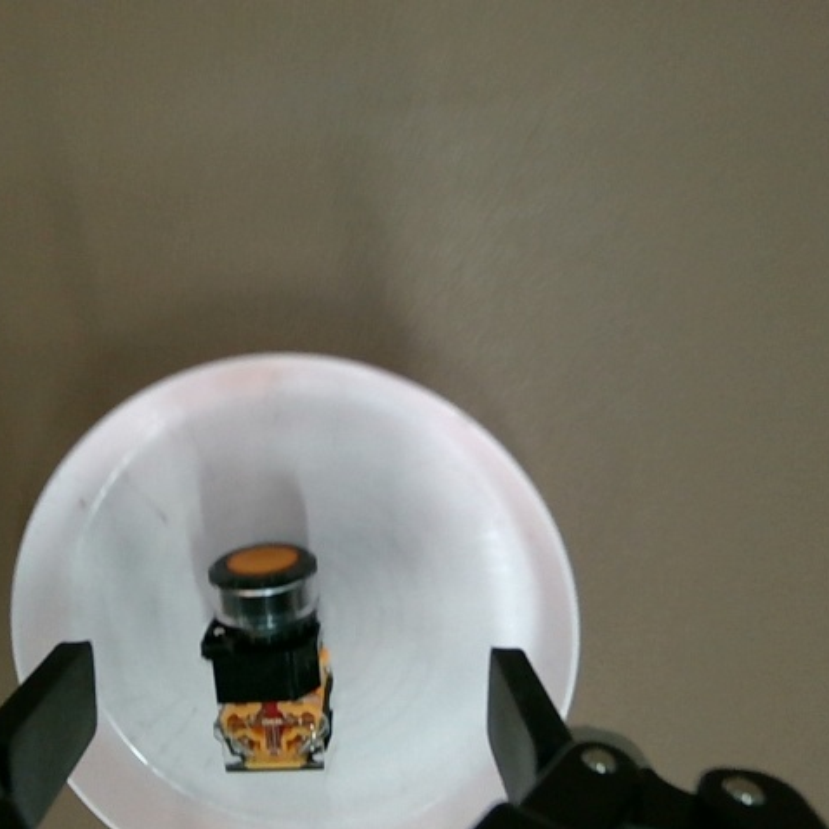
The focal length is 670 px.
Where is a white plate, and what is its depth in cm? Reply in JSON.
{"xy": [328, 455], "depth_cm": 22.4}
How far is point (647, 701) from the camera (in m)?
0.233
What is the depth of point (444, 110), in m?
0.213
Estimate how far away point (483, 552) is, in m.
0.223
